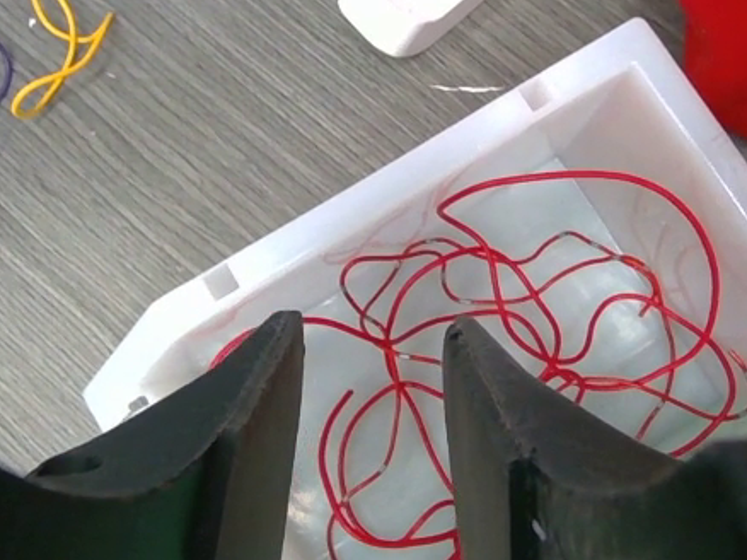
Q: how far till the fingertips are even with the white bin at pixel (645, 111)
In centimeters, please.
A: Roughly 6 cm
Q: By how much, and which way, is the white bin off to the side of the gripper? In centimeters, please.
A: 7 cm right
